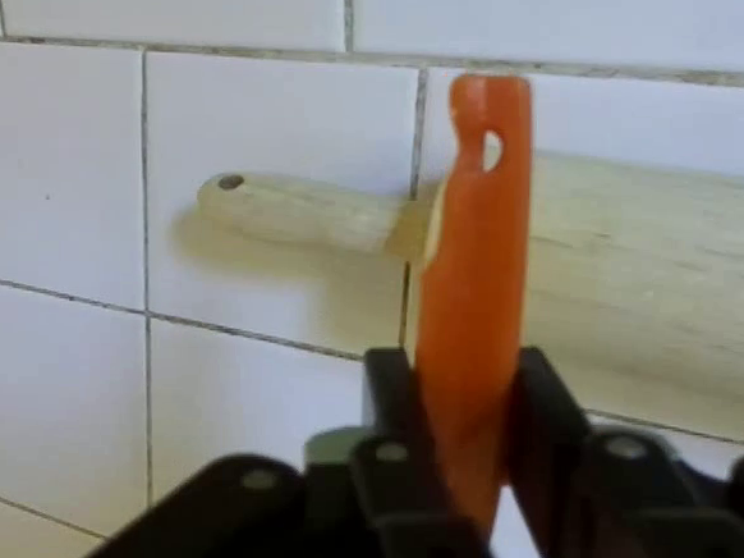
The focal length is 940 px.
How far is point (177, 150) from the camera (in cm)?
35.5
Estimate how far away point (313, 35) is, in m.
0.315
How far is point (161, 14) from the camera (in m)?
0.343
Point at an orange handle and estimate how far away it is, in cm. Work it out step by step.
Pixel: (473, 274)
Opposite edges: (420, 300), (521, 308)
Size in pixels = √((521 - 420)² + (308 - 300)²) = 101 px
Real size ≈ 1.7 cm
Distance = focal length · real size / size in pixels = 940 · 1.7 / 101 = 15.8 cm
